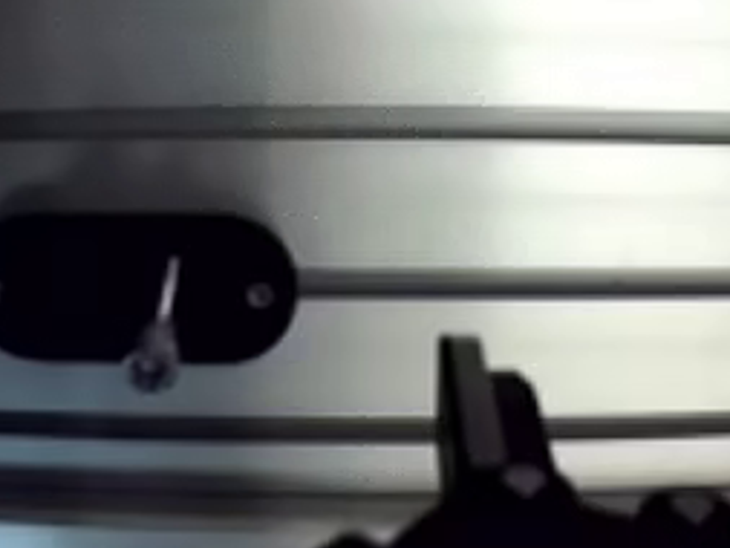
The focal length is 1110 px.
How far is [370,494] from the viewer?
0.366 metres

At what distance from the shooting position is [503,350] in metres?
0.348

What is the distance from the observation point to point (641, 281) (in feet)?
1.127

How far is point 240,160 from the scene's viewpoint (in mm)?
327

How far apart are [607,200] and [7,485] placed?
220 millimetres

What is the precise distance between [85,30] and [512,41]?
126 millimetres

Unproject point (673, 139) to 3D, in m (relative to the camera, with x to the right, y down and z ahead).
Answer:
(0.095, -0.041, 0.329)

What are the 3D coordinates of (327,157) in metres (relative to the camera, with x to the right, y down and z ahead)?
(-0.011, -0.035, 0.328)

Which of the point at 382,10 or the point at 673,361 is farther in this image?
the point at 673,361

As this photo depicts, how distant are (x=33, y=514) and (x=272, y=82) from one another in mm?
164

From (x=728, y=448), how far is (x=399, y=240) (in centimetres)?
13.6

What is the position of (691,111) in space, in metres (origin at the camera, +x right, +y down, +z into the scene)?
(0.099, -0.049, 0.324)

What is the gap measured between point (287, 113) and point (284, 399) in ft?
0.299

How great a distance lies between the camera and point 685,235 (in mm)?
336

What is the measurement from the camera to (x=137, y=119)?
32.6 cm

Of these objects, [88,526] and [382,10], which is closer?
[382,10]

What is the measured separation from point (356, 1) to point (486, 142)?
0.187ft

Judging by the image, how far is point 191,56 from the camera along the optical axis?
1.042 feet

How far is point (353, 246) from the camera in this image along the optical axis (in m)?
0.336

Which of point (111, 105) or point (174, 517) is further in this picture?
point (174, 517)

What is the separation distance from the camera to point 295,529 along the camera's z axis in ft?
1.179
